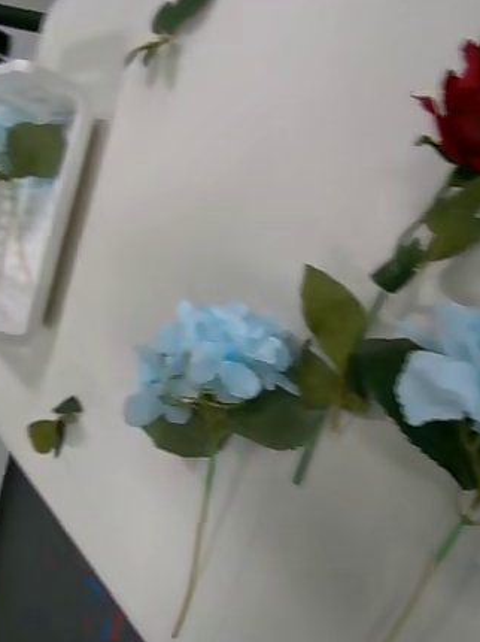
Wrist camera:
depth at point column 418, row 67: 17 inches.
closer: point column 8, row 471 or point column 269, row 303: Point column 269, row 303.
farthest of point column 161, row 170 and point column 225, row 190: Point column 161, row 170.
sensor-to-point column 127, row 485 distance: 24 inches.
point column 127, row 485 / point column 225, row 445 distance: 7 inches.
